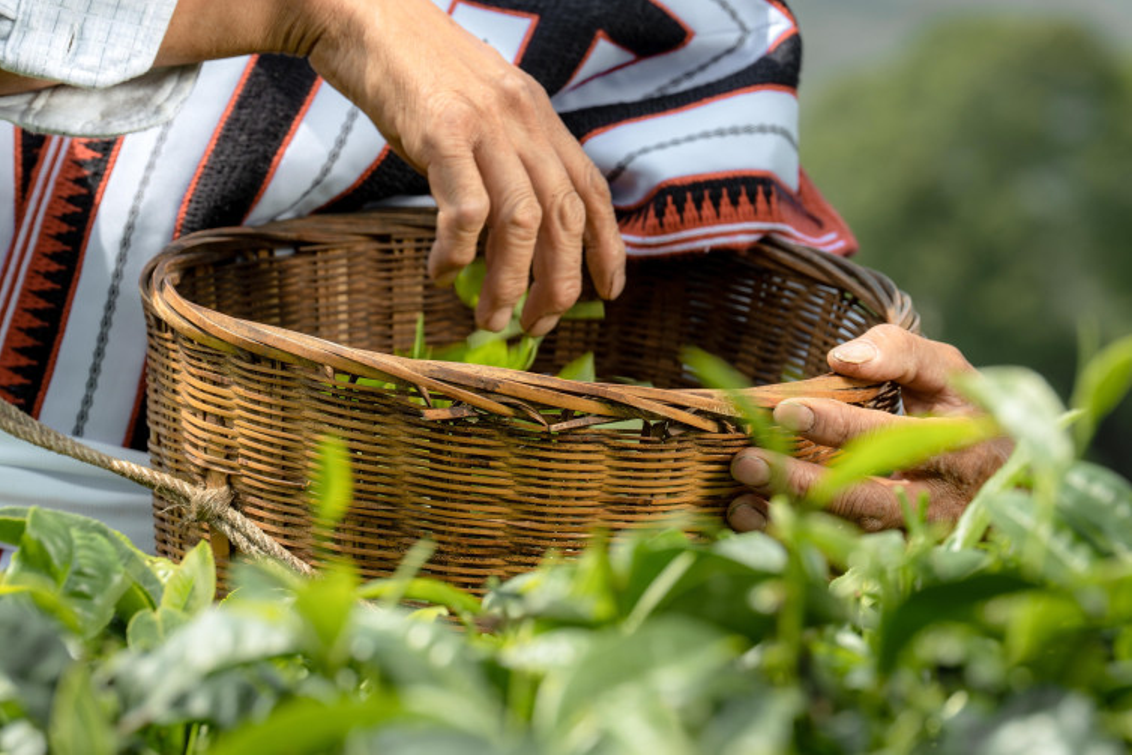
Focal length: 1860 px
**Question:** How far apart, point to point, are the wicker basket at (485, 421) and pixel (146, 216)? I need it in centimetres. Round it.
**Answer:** Somewhere around 26 centimetres.

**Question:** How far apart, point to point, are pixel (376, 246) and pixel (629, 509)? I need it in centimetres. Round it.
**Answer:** Somewhere around 26 centimetres.

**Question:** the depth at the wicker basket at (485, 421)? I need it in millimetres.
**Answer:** Roughly 640 millimetres.

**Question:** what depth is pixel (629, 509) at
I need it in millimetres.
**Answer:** 658 millimetres or so.

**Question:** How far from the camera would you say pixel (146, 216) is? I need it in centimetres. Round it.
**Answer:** About 83 centimetres.

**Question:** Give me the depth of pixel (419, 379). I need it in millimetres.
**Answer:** 625 millimetres from the camera.

